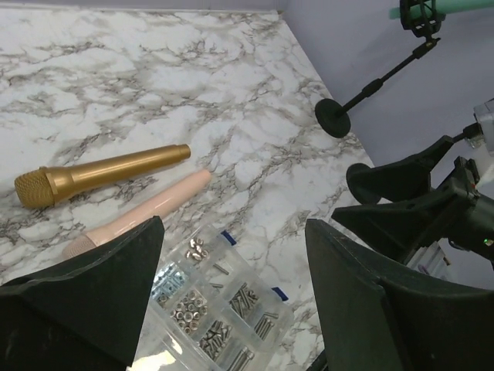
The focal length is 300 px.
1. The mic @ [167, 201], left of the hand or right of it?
left
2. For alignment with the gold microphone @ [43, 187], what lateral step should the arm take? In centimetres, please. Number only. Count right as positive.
-22.9
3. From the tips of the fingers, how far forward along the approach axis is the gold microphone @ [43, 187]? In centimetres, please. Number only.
14.0
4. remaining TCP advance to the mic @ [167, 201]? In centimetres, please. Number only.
18.2
